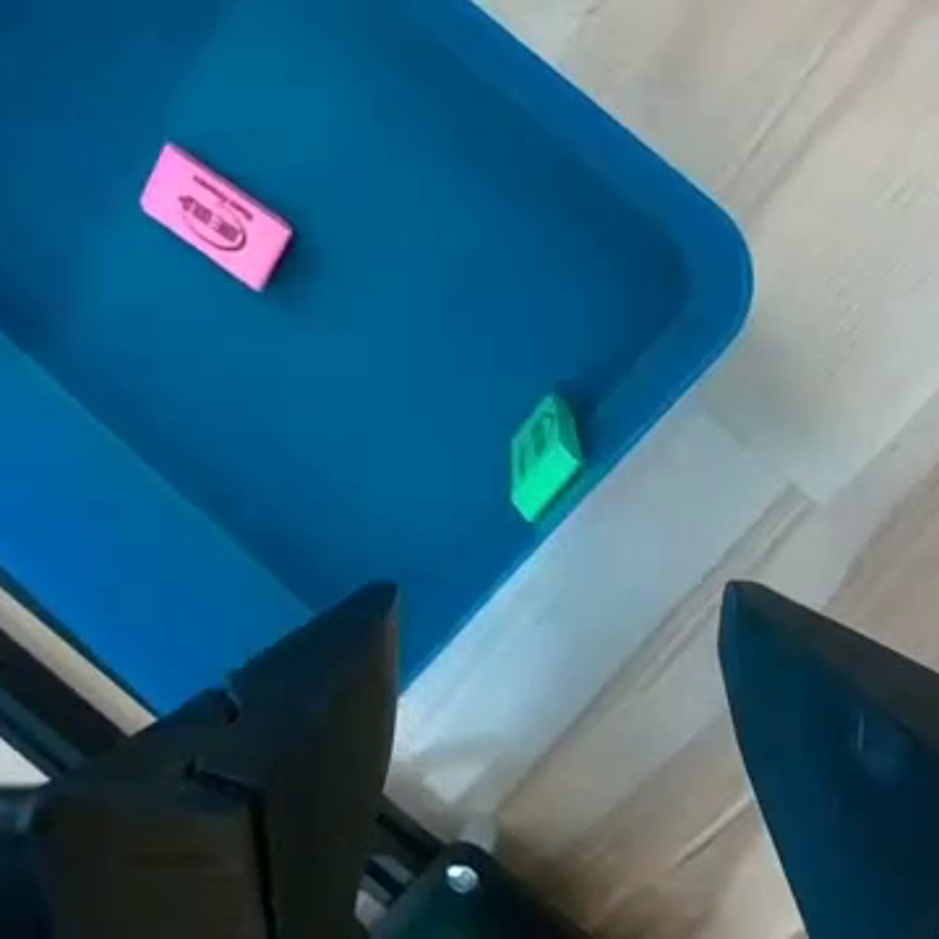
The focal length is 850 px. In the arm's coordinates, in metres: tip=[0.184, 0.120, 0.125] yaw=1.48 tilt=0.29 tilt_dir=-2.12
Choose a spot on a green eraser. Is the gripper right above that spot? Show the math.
Green eraser: pixel (546, 457)
Where the gripper would land: (662, 438)
Error right in the picture: about -0.024 m
Error up in the picture: about 0.002 m
Picture right, in the arm's axes = (cos(yaw), sin(yaw)) = (cos(1.48), sin(1.48)) = (0.091, 0.996)
Picture up, in the arm's axes = (-sin(yaw), cos(yaw)) = (-0.996, 0.091)
Move = error right * picture right + error up * picture up = -0.024 * (0.091, 0.996) + 0.002 * (-0.996, 0.091) = (-0.004, -0.024) m
Goal = tip + move = (0.184, 0.120) + (-0.004, -0.024) = (0.180, 0.096) m
Length of the move = sqrt((-0.004)^2 + (-0.024)^2) = 0.024 m
Lined up (within 0.02 m)? 0.024 >= 0.02, so no
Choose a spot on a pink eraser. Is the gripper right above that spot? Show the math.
Pink eraser: pixel (215, 215)
Where the gripper would land: (662, 438)
Error right in the picture: about -0.130 m
Error up in the picture: about 0.063 m
Picture right, in the arm's axes = (cos(yaw), sin(yaw)) = (cos(1.48), sin(1.48)) = (0.091, 0.996)
Picture up, in the arm's axes = (-sin(yaw), cos(yaw)) = (-0.996, 0.091)
Move = error right * picture right + error up * picture up = -0.130 * (0.091, 0.996) + 0.063 * (-0.996, 0.091) = (-0.075, -0.124) m
Goal = tip + move = (0.184, 0.120) + (-0.075, -0.124) = (0.109, -0.004) m
Length of the move = sqrt((-0.075)^2 + (-0.124)^2) = 0.145 m
Lined up (within 0.02 m)? 0.145 >= 0.02, so no
